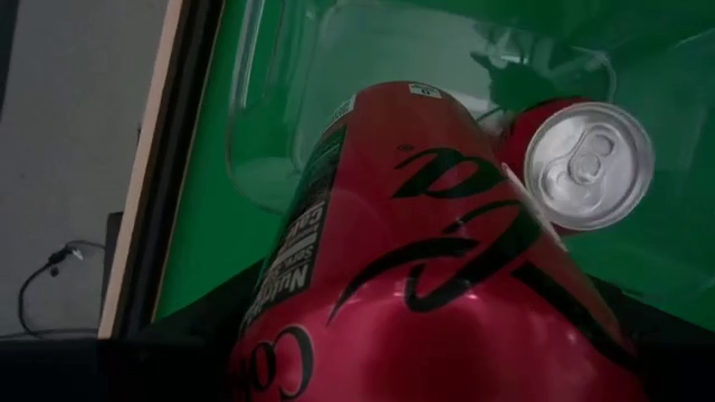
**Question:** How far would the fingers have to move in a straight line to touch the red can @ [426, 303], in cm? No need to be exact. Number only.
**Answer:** 6

